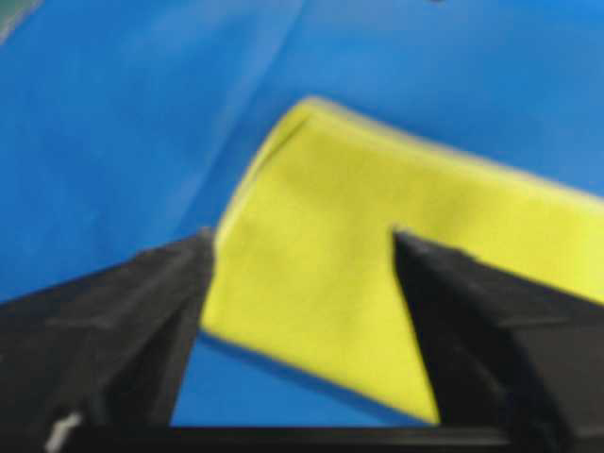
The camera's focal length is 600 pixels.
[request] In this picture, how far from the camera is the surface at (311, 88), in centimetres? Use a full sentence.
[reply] The surface at (311, 88) is at a depth of 37.6 centimetres.
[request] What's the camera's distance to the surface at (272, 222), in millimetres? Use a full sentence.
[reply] In camera coordinates, the surface at (272, 222) has a depth of 316 millimetres.
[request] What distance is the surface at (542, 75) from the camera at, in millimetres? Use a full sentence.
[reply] Seen from the camera, the surface at (542, 75) lies at a depth of 404 millimetres.
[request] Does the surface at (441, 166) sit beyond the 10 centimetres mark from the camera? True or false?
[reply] true
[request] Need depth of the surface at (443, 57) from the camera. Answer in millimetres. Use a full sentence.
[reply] The range from the camera to the surface at (443, 57) is 405 millimetres.
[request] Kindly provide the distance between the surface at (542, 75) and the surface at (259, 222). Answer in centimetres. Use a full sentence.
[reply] A string stretched from the surface at (542, 75) to the surface at (259, 222) would measure 22.8 centimetres.
